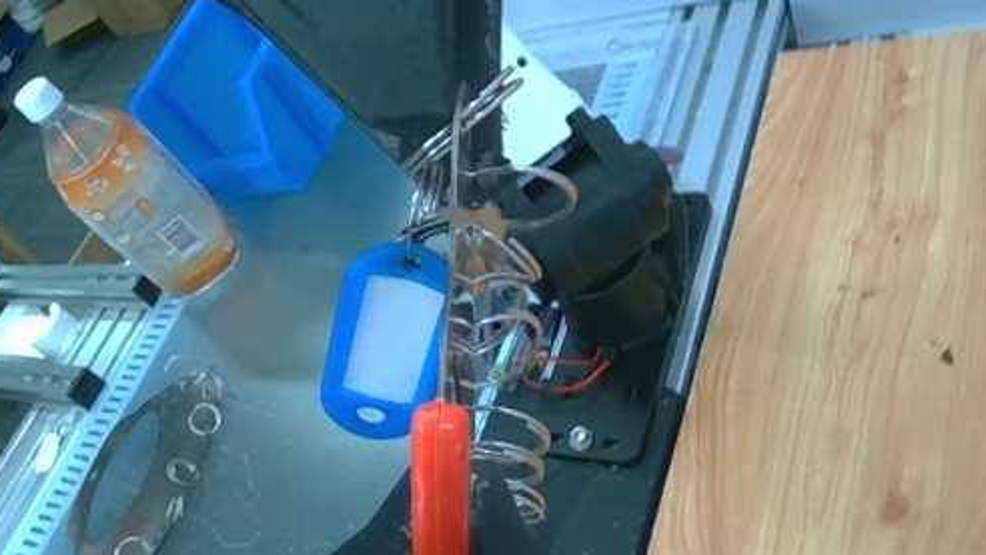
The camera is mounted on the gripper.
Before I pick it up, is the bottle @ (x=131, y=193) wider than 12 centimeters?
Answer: No.
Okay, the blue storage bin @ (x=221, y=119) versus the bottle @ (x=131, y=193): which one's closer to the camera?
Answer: The bottle.
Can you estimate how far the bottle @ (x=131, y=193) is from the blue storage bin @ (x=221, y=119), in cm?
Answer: About 19.8 centimeters.
